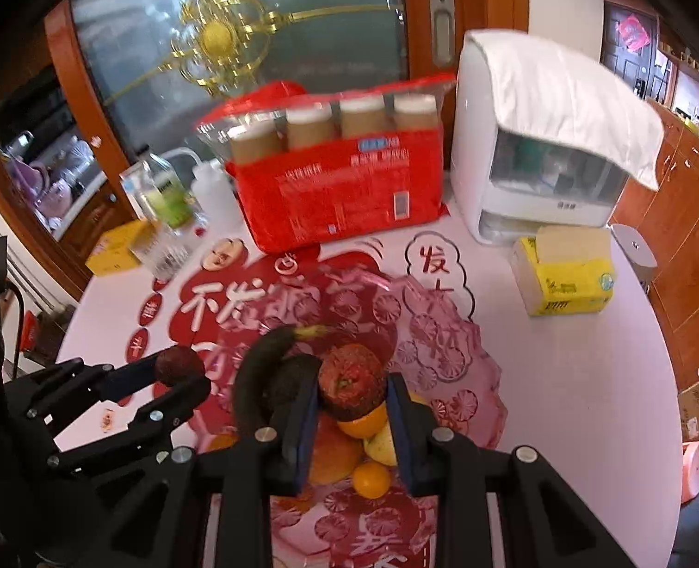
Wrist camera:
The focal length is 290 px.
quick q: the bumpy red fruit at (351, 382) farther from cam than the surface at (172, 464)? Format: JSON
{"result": true}

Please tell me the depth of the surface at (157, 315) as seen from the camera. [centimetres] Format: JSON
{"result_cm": 36.8}

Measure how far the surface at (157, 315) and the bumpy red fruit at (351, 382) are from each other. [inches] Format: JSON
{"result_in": 15.8}

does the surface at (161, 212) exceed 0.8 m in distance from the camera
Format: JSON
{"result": false}

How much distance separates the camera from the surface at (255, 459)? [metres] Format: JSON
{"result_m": 0.064}

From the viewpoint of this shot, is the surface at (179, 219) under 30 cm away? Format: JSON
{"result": false}

